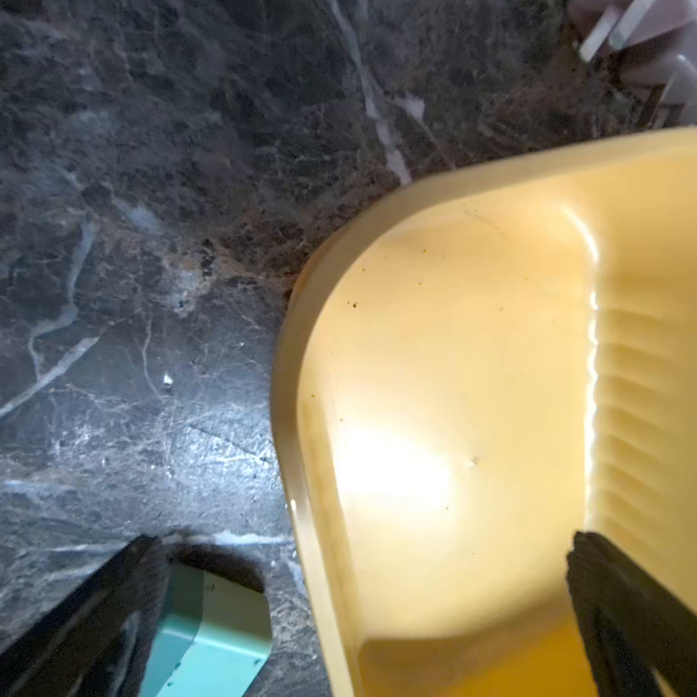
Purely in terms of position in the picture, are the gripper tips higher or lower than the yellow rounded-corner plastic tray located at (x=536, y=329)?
Lower.
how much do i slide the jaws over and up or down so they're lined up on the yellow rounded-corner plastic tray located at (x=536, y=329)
Right 0.08 m, then up 0.00 m.
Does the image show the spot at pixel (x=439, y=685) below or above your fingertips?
Below.
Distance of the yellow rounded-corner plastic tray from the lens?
~0.18 m.
